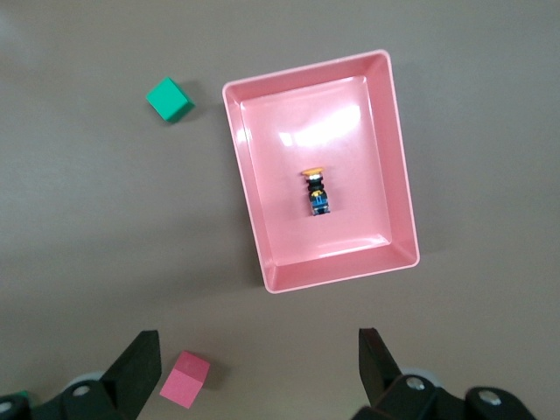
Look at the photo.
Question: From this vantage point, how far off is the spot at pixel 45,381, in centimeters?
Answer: 66.4 centimeters

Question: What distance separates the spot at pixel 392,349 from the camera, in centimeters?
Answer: 63.8 centimeters

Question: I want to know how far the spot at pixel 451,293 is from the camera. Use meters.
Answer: 0.617 meters

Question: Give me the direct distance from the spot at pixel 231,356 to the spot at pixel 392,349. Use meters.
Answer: 0.307 meters

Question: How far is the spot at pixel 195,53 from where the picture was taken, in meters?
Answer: 0.555 meters

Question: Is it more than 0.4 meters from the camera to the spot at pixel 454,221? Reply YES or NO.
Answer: YES

